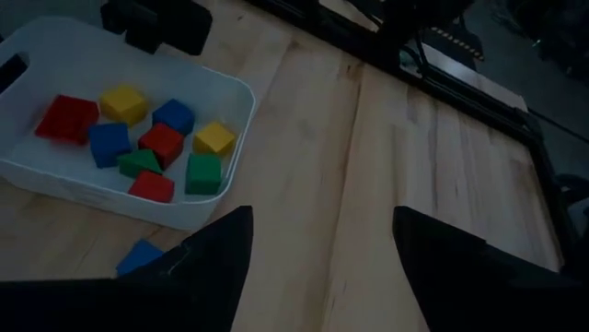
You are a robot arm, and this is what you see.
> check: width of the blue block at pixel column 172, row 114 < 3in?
Yes.
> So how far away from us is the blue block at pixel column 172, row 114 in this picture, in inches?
12.2in.
